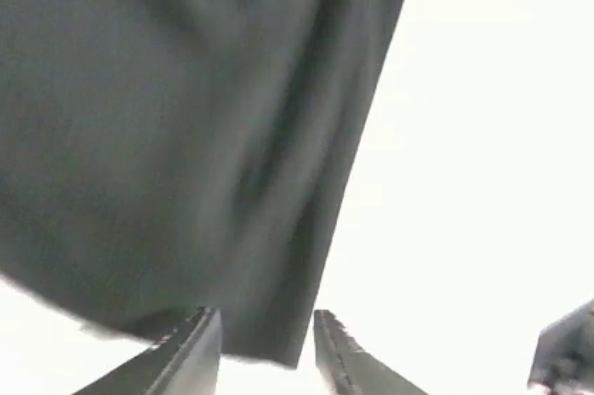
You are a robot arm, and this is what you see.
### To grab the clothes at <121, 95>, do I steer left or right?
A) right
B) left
B) left

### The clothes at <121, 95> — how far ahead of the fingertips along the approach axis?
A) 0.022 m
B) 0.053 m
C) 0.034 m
B) 0.053 m

